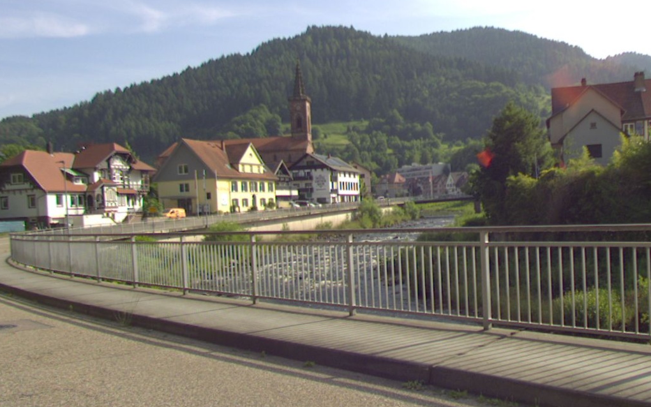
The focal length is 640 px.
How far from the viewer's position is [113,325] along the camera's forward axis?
11.2 metres

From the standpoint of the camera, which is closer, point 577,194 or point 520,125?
point 577,194

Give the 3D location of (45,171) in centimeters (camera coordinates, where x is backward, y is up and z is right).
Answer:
(-8327, 383, -3436)

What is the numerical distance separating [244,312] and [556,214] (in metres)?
35.0

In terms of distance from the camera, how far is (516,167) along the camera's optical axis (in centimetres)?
5120

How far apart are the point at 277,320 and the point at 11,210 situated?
8126 centimetres

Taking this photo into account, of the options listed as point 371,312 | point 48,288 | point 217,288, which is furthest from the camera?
point 48,288

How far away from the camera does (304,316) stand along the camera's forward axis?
9464 millimetres

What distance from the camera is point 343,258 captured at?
347 inches

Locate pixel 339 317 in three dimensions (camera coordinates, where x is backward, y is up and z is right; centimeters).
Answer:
(-913, -159, 23)

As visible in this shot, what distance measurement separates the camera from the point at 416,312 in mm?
8005

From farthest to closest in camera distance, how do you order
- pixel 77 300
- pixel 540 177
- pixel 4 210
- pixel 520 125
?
pixel 4 210 → pixel 520 125 → pixel 540 177 → pixel 77 300

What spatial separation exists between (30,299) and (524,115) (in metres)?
45.0

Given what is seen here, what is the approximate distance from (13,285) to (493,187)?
42.1 meters

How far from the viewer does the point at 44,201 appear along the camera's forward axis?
79.9 m

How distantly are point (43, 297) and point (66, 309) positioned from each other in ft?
7.87

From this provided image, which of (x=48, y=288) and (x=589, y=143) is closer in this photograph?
(x=48, y=288)

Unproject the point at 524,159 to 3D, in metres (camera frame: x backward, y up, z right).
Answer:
(-50.98, 3.54, 16.41)

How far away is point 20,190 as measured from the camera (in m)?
81.2

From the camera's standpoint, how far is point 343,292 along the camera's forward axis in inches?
357

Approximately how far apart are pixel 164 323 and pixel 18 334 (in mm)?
2668

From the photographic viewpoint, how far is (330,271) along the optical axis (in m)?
9.20

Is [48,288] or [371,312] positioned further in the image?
[48,288]
